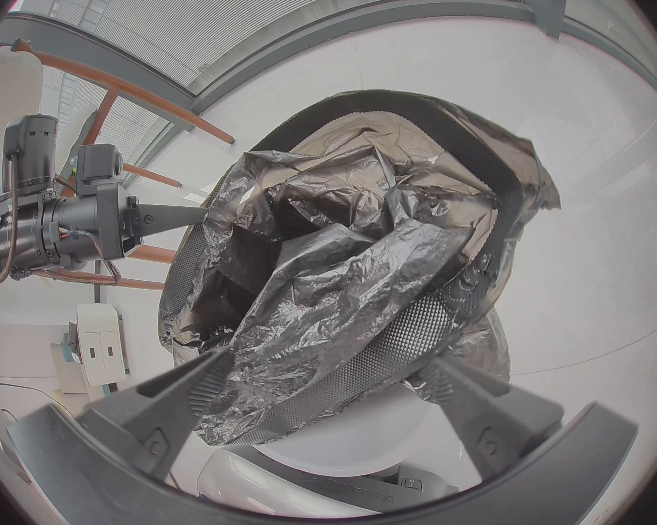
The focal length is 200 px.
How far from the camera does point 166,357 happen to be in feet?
2.16

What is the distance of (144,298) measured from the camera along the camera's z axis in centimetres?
78.6

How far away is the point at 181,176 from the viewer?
2.209 ft

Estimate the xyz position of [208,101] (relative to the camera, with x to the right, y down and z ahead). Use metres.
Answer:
(-0.543, -0.732, 0.626)

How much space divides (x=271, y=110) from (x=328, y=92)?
0.19 m

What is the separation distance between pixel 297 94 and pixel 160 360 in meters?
1.23

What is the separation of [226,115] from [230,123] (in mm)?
83

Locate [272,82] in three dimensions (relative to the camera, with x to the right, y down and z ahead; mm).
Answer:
(-190, -618, 498)

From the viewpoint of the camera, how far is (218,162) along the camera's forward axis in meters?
0.56

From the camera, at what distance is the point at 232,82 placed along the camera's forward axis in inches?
22.13

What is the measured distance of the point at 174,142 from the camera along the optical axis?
789mm

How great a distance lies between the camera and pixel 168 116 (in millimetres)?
559

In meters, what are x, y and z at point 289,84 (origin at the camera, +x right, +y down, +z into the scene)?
(-0.117, -0.553, 0.462)

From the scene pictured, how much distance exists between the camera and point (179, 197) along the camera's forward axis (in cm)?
65.8

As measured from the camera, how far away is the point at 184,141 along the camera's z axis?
71.9 centimetres

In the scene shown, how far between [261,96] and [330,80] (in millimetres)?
269
